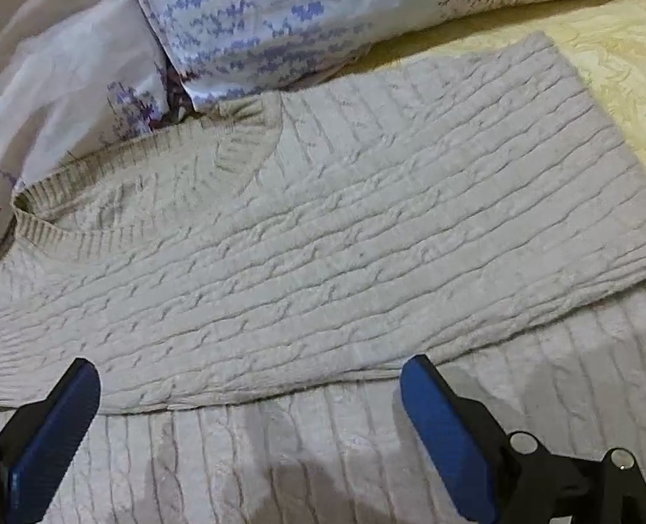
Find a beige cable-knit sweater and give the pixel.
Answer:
(319, 248)

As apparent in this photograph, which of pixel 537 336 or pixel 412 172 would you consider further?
pixel 412 172

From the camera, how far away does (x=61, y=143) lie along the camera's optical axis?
8.76 inches

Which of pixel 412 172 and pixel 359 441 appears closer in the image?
pixel 359 441

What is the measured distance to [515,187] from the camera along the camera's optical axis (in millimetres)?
158

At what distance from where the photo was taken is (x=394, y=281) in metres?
0.159

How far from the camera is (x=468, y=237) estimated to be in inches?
6.19

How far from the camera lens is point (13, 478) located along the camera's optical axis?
0.173 feet

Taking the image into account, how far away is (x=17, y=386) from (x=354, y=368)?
0.206 meters

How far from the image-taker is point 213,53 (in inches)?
8.13

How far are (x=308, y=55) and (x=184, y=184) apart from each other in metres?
0.110

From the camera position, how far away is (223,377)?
0.159 meters

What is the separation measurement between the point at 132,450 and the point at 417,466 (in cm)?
13.0

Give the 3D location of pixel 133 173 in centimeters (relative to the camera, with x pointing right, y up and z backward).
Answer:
(-12.9, 6.2, -24.9)

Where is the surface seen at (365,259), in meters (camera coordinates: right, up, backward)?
(0.018, 0.001, -0.167)

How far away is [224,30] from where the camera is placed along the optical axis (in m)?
0.197

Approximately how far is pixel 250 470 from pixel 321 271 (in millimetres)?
88

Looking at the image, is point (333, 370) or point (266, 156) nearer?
point (333, 370)
